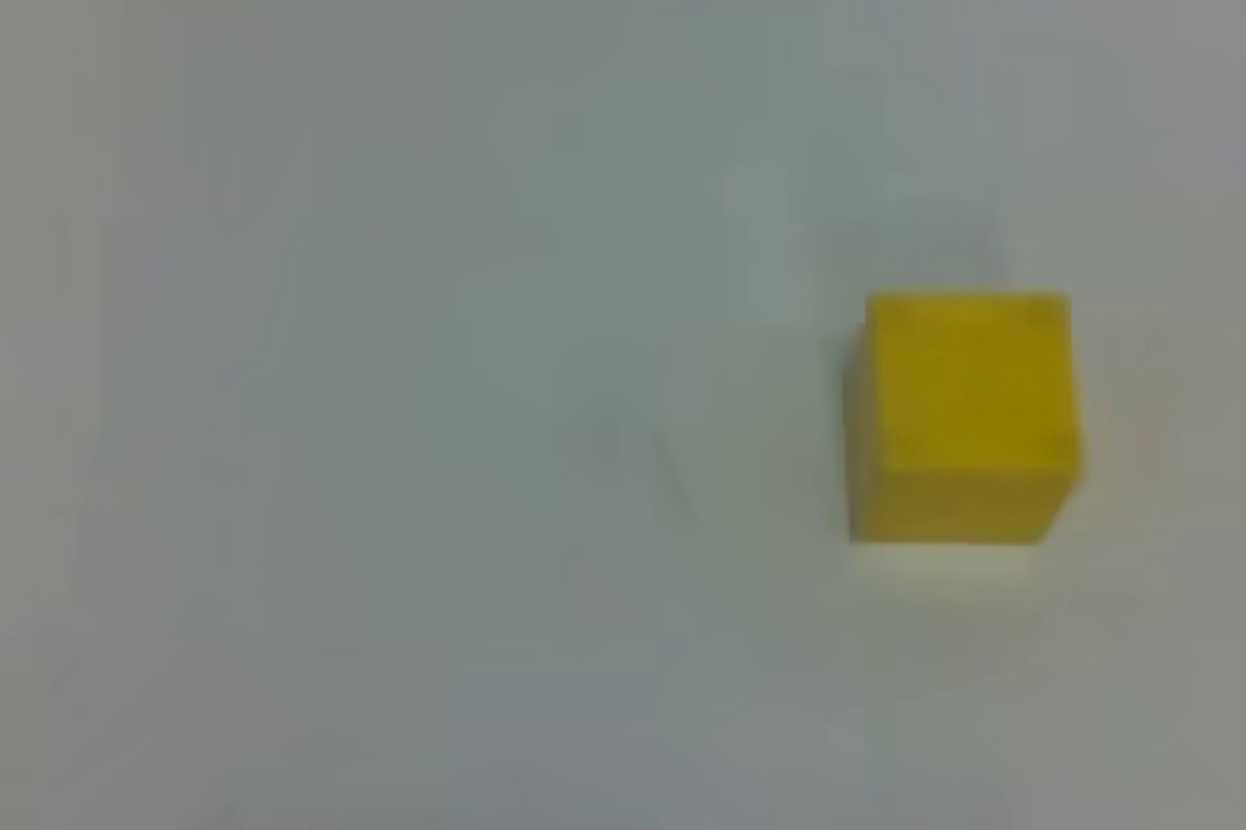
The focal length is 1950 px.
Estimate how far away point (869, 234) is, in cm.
44.7
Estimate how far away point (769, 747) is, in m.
0.387
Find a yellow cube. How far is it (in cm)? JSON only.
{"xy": [963, 437], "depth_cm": 37.2}
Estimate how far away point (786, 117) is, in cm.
46.2
